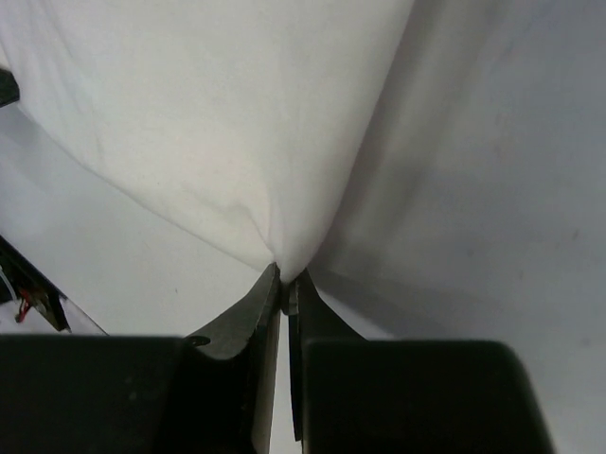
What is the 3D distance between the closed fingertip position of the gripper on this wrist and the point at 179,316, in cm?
11.9

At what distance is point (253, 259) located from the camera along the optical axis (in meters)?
0.161

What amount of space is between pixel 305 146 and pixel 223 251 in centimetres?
7.4

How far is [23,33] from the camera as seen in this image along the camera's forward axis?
0.202 meters

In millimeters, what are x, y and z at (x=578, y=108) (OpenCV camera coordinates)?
(59, -27, 79)

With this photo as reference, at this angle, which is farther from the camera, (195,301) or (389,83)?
(195,301)

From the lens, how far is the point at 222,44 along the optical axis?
0.417 ft

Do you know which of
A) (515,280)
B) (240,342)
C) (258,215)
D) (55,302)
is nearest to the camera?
(240,342)

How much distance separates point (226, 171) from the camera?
0.153m

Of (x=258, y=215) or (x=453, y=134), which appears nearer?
(x=453, y=134)

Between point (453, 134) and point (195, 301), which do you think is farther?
point (195, 301)

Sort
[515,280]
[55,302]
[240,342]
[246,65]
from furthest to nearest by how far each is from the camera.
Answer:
[55,302], [246,65], [515,280], [240,342]

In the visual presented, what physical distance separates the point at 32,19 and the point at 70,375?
234mm

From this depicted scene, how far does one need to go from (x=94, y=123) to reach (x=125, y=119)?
3.1 cm

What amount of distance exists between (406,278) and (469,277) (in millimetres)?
20

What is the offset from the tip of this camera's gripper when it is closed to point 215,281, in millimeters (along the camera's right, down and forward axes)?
(-39, 9, 43)

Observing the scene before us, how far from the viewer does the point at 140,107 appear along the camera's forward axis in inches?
6.69

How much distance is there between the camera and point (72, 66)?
189 millimetres

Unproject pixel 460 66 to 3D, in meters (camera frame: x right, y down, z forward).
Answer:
(0.036, -0.038, 0.083)

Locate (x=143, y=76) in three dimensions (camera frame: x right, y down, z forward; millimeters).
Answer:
(-69, -68, 160)

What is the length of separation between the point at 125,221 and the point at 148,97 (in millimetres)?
90

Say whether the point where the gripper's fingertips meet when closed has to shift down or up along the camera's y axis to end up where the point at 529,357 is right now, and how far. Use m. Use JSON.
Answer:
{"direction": "down", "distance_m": 0.020}

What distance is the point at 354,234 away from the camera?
12.8 cm

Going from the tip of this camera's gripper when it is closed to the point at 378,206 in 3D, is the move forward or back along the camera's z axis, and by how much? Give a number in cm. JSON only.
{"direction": "back", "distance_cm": 3.2}

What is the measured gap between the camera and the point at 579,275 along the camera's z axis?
0.093 meters

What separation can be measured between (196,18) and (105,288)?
9.34 inches

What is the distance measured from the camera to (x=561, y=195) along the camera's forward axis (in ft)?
0.288
